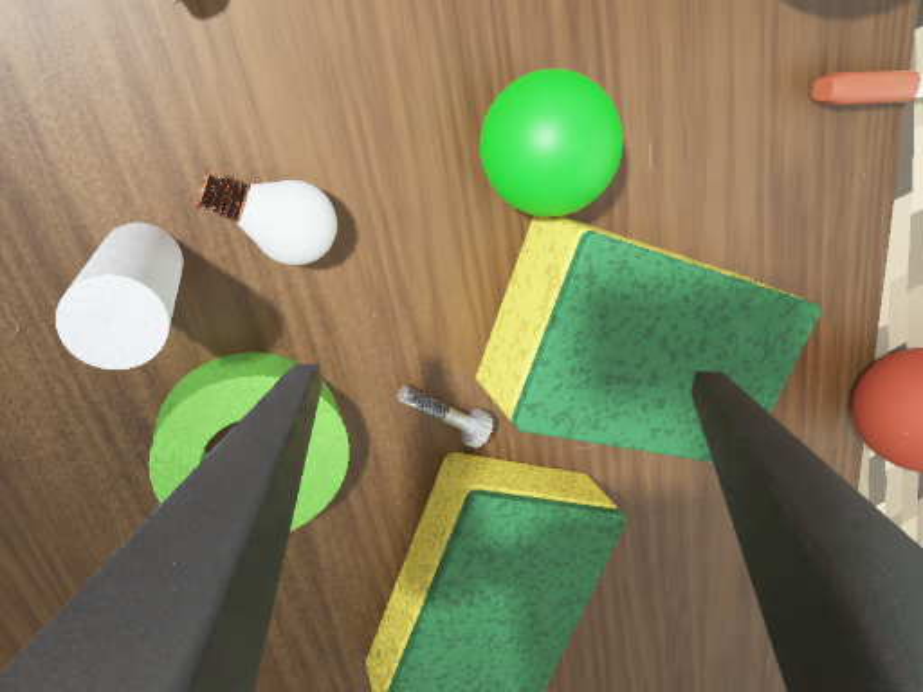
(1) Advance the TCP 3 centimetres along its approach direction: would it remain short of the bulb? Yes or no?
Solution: Yes.
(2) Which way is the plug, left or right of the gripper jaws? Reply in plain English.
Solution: That's right.
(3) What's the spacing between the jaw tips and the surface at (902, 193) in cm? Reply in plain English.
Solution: The gap is 24.6 centimetres.
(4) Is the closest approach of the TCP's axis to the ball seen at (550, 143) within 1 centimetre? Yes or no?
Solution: No.
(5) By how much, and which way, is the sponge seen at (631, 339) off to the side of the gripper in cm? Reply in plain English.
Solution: From here, 4.5 centimetres right.
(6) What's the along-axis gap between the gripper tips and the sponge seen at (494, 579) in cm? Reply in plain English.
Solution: It's 3.9 centimetres.
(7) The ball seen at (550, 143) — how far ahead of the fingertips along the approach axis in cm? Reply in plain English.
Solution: Close to 7.3 centimetres.
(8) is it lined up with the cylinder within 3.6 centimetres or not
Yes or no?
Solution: No.
